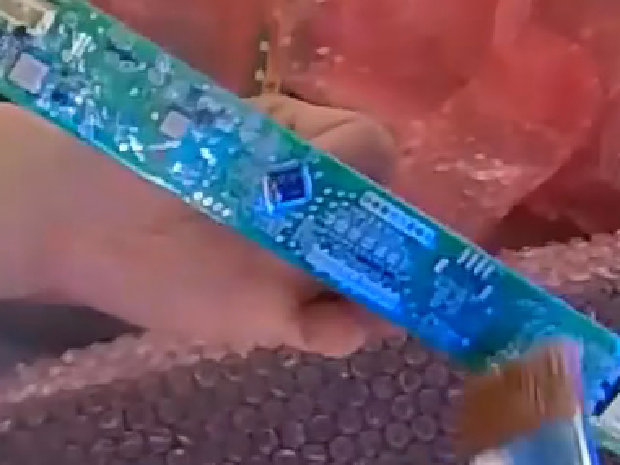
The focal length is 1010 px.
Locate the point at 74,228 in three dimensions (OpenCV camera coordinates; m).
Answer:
(-0.067, -0.001, 0.286)

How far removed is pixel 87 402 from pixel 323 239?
0.200m

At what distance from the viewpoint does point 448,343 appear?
245 millimetres

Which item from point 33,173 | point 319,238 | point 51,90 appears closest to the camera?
point 51,90

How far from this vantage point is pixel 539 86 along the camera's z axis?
0.643 m

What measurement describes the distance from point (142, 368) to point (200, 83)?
0.718ft

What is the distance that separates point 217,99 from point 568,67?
0.474 meters

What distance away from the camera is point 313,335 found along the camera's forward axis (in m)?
0.299

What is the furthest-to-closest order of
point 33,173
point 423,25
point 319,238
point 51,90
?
point 423,25, point 33,173, point 319,238, point 51,90

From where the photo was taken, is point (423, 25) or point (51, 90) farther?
point (423, 25)

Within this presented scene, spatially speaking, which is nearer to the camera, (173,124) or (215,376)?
(173,124)

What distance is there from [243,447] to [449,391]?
0.086 metres

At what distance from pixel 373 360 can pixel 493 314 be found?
17.4cm

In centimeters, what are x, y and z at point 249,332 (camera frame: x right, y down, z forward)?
(-1.8, 3.0, 30.2)

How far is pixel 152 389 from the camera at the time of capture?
1.310 ft

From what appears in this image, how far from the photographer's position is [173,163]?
0.215m

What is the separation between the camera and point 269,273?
29.0 cm

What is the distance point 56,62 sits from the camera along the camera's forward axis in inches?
7.97

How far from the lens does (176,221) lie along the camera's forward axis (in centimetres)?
28.3

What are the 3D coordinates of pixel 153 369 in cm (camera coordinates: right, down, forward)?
(-6.3, 5.5, 40.6)

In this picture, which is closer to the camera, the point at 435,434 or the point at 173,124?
the point at 173,124

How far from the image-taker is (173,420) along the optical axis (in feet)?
1.293
